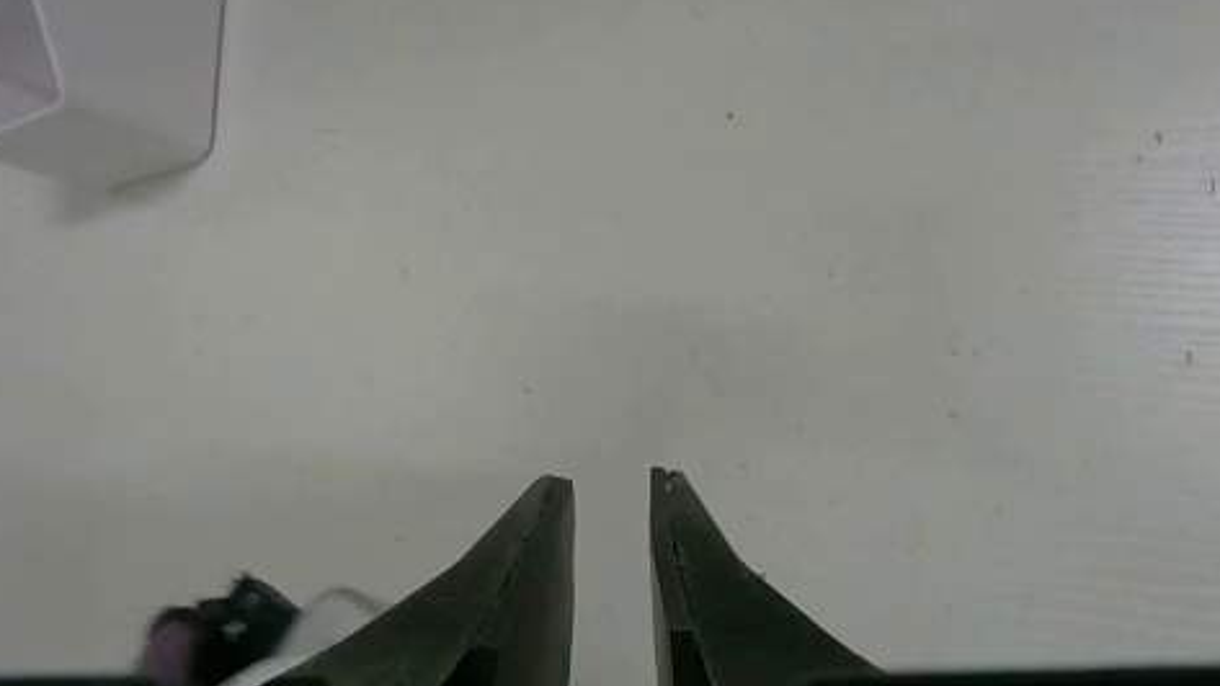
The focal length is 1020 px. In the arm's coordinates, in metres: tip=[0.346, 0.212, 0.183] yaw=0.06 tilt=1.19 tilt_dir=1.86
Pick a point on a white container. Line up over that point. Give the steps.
White container: pixel (78, 70)
Where the gripper would land: (920, 555)
Offset right in the image ≈ -0.298 m
Offset up in the image ≈ 0.200 m
Image right, in the arm's axes = (cos(yaw), sin(yaw)) = (cos(0.06), sin(0.06)) = (0.998, 0.060)
Image up, in the arm's axes = (-sin(yaw), cos(yaw)) = (-0.060, 0.998)
Move = offset right * image right + offset up * image up = -0.298 * (0.998, 0.060) + 0.200 * (-0.060, 0.998) = (-0.309, 0.182) m
Target = tip + move = (0.346, 0.212) + (-0.309, 0.182) = (0.037, 0.394) m
Length of the move = sqrt((-0.309)^2 + 0.182^2) = 0.359 m
Lined up before the move (within 0.02 m)? 0.359 >= 0.02, so no
